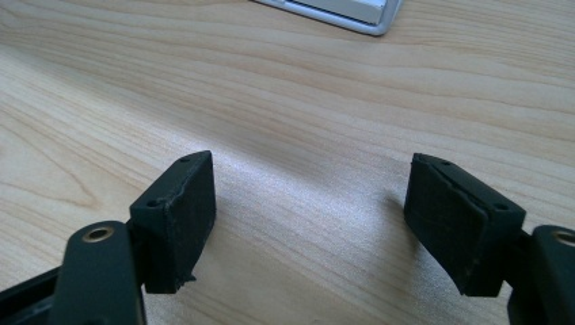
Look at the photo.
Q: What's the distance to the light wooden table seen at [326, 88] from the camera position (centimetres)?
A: Approximately 13.4 cm.
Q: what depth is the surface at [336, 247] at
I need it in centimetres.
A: It's roughly 10.1 cm from the lens.
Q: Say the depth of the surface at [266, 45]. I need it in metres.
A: 0.146 m from the camera.
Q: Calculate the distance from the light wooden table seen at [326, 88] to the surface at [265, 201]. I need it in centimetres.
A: About 6.0 cm, straight-line.
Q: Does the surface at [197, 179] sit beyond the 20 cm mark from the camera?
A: no
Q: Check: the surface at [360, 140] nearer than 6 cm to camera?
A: no
